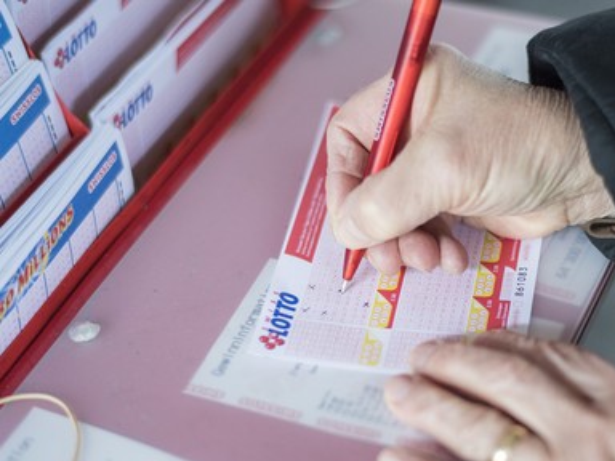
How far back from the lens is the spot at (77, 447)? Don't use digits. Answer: Fifty-three centimetres.
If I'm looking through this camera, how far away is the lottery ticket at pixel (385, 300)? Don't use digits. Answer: Fifty-seven centimetres.
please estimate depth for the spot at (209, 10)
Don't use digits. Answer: Sixty-four centimetres.
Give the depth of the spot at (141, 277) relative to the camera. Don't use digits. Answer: Fifty-eight centimetres.
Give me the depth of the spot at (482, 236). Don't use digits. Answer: Sixty centimetres.
